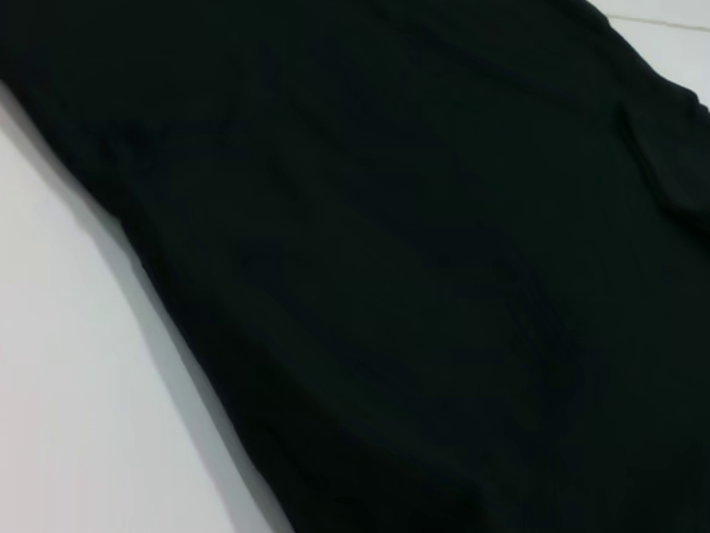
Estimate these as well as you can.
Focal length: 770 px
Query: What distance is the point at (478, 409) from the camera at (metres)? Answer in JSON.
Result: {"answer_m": 0.279}
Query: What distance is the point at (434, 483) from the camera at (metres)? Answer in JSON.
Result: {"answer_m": 0.235}
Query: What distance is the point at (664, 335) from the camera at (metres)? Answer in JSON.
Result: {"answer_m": 0.364}
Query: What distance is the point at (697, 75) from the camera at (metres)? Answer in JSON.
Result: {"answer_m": 0.675}
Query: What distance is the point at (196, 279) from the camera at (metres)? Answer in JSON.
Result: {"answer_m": 0.261}
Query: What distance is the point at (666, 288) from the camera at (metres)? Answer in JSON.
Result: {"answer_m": 0.395}
